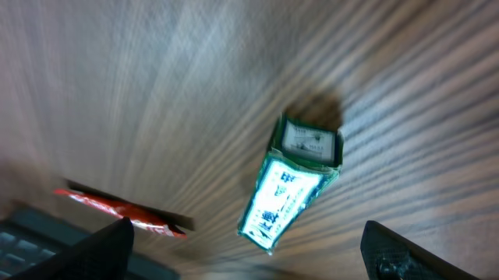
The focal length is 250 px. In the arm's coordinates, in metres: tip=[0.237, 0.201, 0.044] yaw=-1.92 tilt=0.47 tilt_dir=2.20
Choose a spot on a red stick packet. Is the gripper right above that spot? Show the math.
Red stick packet: pixel (146, 221)
Spot straight below the gripper: (267, 164)
Gap right in the image ≈ -0.122 m
Gap up in the image ≈ -0.156 m
Image right, in the arm's axes = (cos(yaw), sin(yaw)) = (cos(-1.92), sin(-1.92)) = (-0.342, -0.940)
Image up, in the arm's axes = (-sin(yaw), cos(yaw)) = (0.940, -0.342)
Move = gap right × image right + gap up × image up = -0.122 × (-0.342, -0.940) + (-0.156) × (0.940, -0.342) = (-0.105, 0.168) m
Goal = tip + move = (0.237, 0.201) + (-0.105, 0.168) = (0.132, 0.369) m
Distance to move = √((-0.105)² + 0.168²) = 0.198 m
Lined up (within 0.02 m)? 0.198 ≥ 0.02, so no
